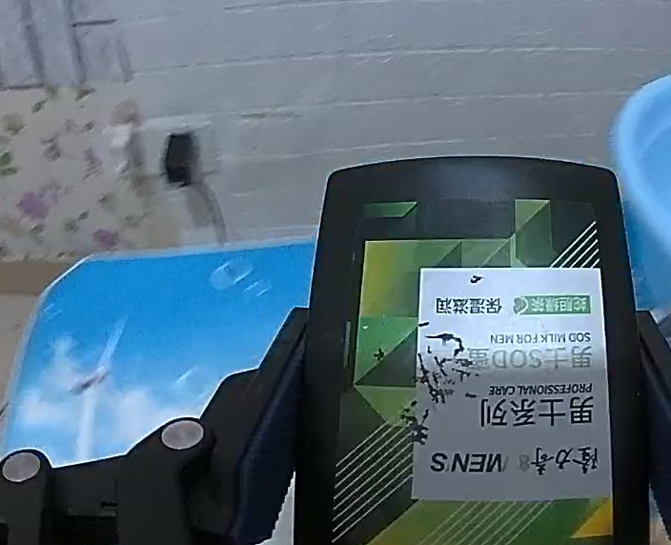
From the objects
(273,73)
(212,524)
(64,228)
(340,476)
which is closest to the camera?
(212,524)

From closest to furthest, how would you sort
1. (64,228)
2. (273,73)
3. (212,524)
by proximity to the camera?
(212,524) → (273,73) → (64,228)

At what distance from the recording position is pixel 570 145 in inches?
32.81

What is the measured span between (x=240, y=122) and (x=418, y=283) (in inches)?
29.48

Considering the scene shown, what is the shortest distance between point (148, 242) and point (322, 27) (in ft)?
1.639

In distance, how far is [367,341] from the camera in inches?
4.06

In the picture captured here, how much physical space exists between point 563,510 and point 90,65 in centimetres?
81.7

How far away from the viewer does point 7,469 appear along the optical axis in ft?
0.255

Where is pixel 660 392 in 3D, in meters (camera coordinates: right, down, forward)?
(0.052, 0.022, 0.086)

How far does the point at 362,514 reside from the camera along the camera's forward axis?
0.092m

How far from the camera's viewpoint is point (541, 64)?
2.392 feet

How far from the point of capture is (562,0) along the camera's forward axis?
0.655 m

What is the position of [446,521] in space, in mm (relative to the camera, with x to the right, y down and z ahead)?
(16, 41, 88)

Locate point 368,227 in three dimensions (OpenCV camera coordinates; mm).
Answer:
(6, -9, 112)

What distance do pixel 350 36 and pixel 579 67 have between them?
327mm

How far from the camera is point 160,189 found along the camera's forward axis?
0.898 m

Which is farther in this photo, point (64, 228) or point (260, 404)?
point (64, 228)

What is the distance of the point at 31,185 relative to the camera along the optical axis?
2.938 ft

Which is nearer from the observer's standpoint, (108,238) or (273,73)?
(273,73)

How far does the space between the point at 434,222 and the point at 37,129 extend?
0.881 metres

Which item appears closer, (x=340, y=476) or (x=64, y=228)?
(x=340, y=476)

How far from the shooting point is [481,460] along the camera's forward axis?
90mm

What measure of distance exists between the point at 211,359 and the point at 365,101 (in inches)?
21.57
